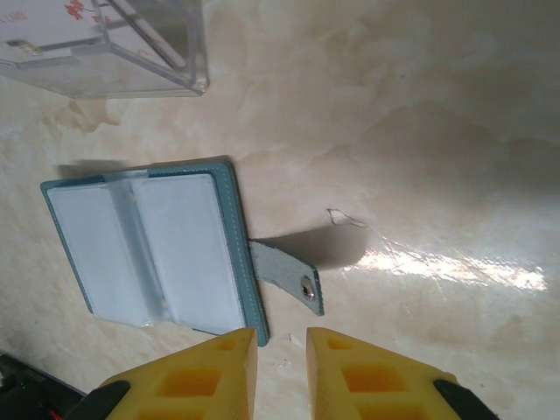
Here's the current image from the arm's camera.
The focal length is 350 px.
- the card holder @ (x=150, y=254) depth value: 20.7cm
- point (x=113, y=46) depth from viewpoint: 12.1cm
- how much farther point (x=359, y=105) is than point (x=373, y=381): 5.5cm
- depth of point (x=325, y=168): 14.2cm
